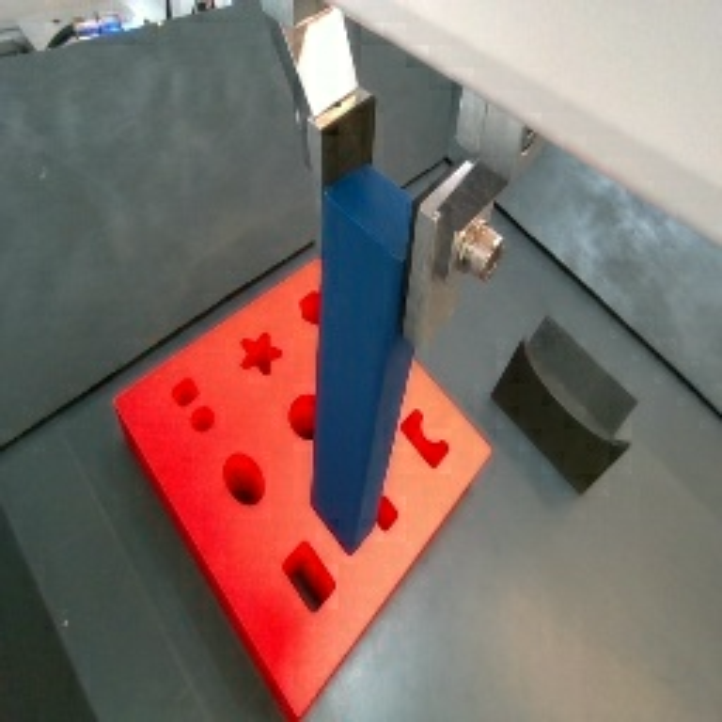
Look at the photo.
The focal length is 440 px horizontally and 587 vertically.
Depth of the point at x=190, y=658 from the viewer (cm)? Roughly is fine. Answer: ~32 cm
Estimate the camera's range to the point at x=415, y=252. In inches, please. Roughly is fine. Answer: ~5 in
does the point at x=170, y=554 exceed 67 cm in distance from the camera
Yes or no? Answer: no
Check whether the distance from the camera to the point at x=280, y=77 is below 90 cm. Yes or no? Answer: yes
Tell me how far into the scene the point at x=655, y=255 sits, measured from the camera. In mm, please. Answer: ~555 mm
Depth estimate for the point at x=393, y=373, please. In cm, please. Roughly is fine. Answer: ~16 cm
